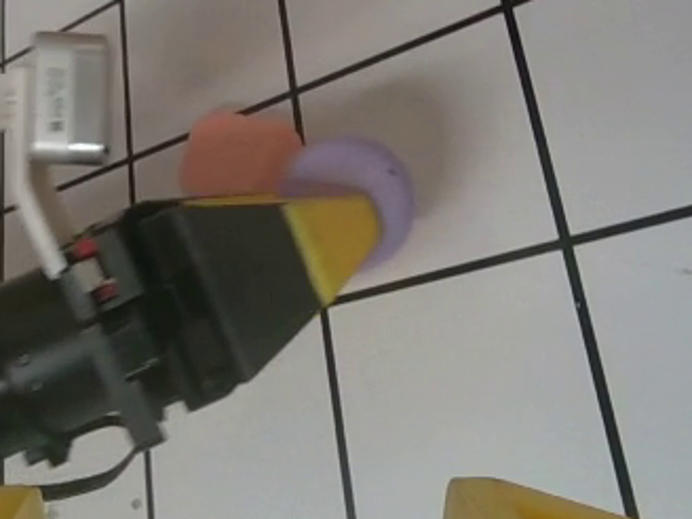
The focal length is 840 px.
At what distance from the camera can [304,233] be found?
257 millimetres

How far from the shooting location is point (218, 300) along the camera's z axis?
226 mm

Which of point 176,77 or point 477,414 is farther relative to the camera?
point 176,77

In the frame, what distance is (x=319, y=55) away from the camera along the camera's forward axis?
378 millimetres

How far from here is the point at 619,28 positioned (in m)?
0.318

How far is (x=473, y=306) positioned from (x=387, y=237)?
4.7cm

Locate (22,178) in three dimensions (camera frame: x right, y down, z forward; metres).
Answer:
(-0.097, -0.024, 0.238)

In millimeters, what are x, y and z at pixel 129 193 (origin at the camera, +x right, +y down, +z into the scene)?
(-111, -34, 417)

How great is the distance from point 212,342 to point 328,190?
83 millimetres

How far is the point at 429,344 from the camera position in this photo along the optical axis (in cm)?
32.7

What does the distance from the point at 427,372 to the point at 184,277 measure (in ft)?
0.423

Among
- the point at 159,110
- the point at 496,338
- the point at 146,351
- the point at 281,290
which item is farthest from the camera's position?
the point at 159,110

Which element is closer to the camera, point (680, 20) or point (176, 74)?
point (680, 20)

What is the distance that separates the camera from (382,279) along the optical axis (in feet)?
1.119

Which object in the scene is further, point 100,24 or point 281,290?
point 100,24

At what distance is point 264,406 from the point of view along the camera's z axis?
1.163 feet

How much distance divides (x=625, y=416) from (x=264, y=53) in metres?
0.223

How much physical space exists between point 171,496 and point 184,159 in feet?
0.498

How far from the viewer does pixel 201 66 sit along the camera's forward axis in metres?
0.411

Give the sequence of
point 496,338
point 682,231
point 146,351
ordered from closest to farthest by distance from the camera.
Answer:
1. point 146,351
2. point 682,231
3. point 496,338

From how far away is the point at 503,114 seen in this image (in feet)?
1.088

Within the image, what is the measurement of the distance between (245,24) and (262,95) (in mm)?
42

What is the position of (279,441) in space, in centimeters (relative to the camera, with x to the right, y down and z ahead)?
(-2.8, 7.5, 34.8)
